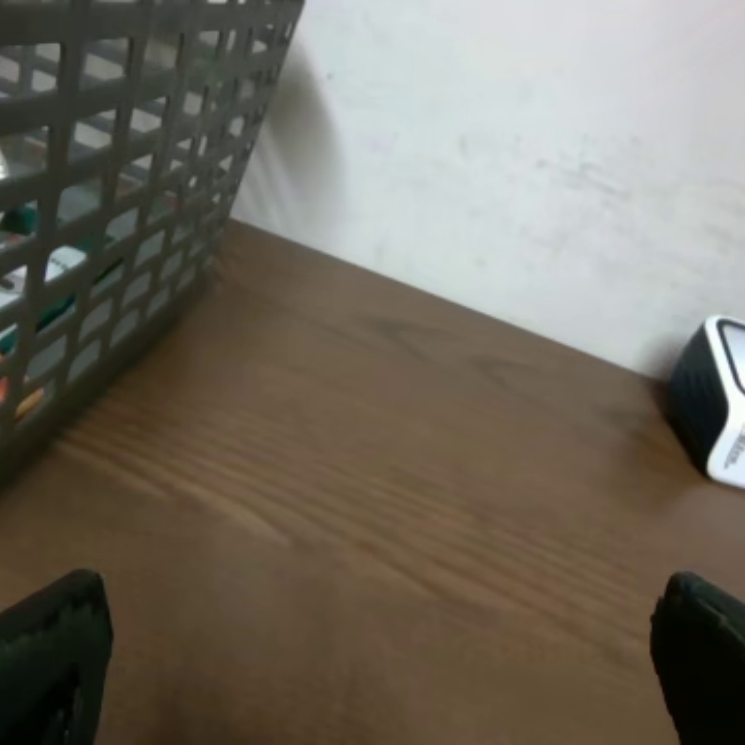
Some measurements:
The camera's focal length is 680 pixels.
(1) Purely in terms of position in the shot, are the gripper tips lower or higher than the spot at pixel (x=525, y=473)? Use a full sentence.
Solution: In the shot, the gripper tips appear lower than the spot at pixel (x=525, y=473).
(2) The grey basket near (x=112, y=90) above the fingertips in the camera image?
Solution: Yes.
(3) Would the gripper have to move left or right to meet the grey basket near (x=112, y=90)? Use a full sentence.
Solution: Relative to the end effector, the grey basket near (x=112, y=90) falls on the left.
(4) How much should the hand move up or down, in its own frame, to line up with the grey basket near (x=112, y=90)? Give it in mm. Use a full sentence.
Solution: The up/down offset of the grey basket near (x=112, y=90) from the tool axis, in the gripper's own frame, is 59 mm up.
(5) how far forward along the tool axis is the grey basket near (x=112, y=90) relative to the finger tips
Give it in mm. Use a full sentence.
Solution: Along where the gripper points, the separation between its tips and the grey basket near (x=112, y=90) is 169 mm.
